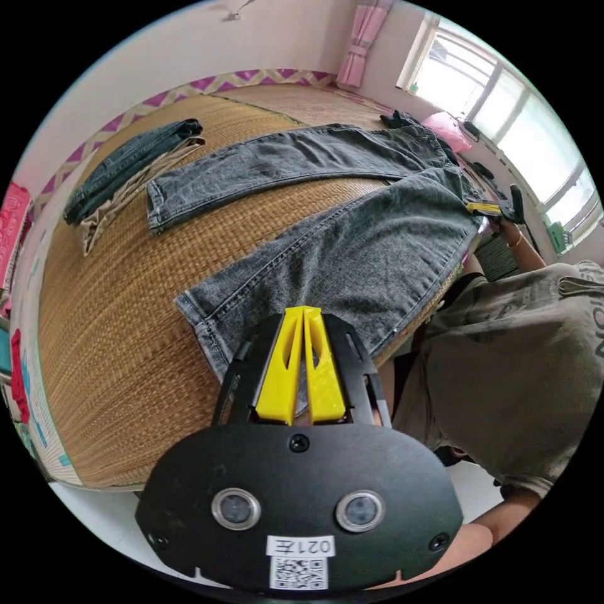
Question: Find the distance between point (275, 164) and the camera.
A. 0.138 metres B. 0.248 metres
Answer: B

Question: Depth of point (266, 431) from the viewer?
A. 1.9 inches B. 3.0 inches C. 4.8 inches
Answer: A

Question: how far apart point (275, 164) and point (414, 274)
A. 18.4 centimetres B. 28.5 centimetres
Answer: B

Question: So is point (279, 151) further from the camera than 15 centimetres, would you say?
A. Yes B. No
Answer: A

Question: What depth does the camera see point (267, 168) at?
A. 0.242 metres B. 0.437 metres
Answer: A

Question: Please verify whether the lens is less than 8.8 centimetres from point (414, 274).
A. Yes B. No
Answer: B

